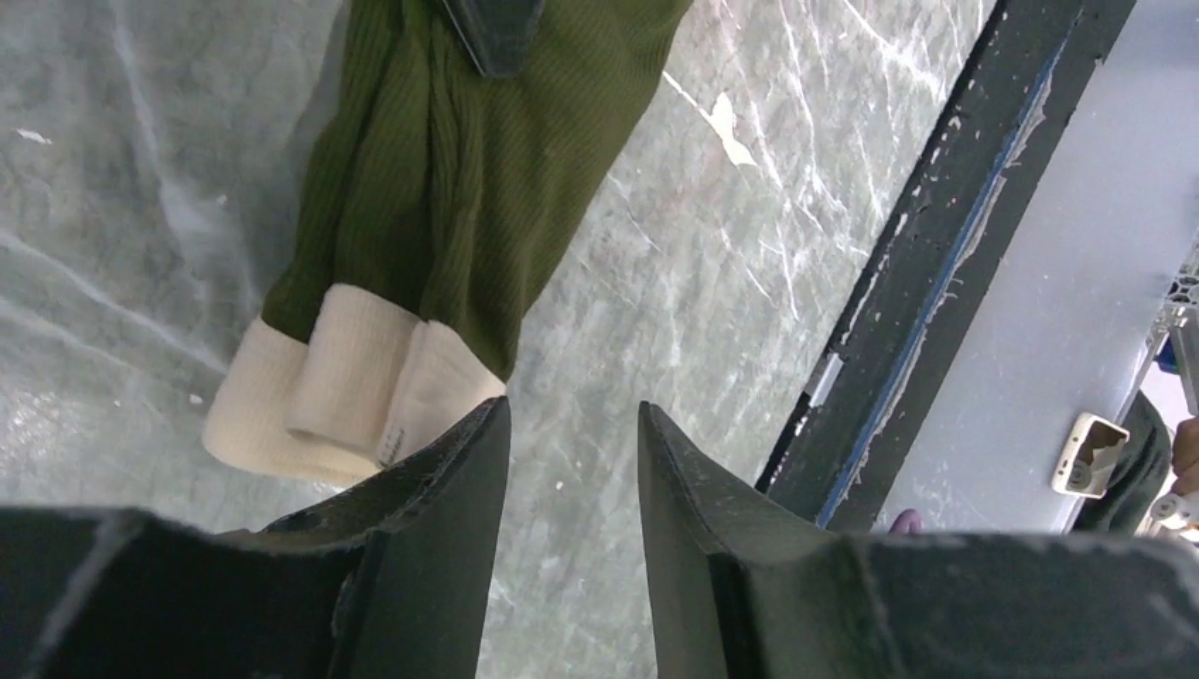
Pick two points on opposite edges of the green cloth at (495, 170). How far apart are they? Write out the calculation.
Actual size ≈ 7.9 cm
Edges: (330, 123), (591, 198)
Size in the image = √((591 − 330)² + (198 − 123)²) = 272 px
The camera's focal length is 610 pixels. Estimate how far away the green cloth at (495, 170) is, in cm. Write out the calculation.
Distance = focal length × actual size / size in the image = 610 × 7.9 / 272 = 17.7 cm
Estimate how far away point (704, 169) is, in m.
0.235
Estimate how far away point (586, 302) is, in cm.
22.1
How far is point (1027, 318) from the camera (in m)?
0.438
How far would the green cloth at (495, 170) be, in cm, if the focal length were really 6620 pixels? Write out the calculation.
Distance = focal length × actual size / size in the image = 6620 × 7.9 / 272 = 192.3 cm
